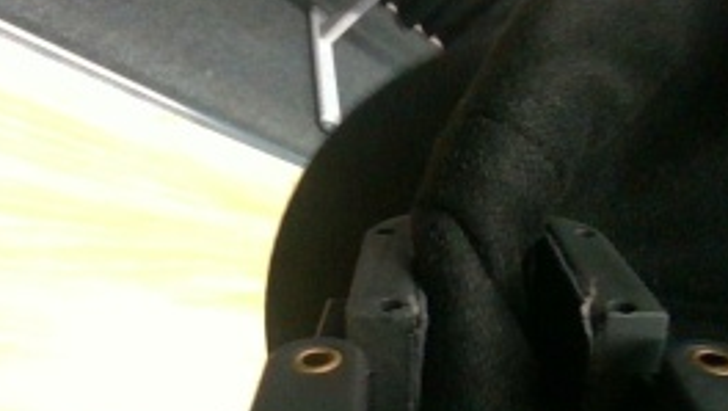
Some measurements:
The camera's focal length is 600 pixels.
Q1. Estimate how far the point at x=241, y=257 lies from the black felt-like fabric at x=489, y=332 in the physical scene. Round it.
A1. 0.35 m

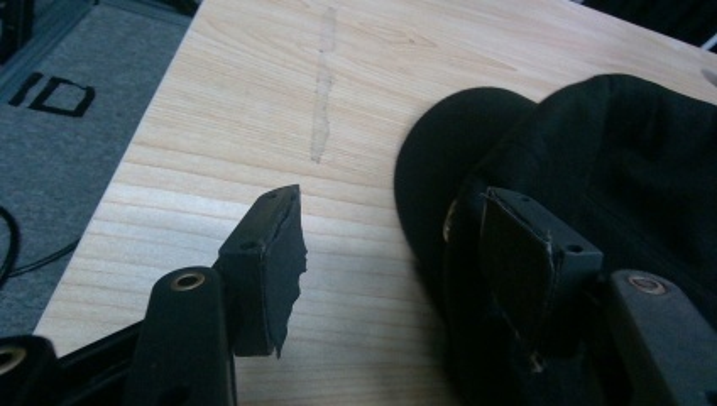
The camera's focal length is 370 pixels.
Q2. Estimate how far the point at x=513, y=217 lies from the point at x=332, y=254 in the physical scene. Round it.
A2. 0.09 m

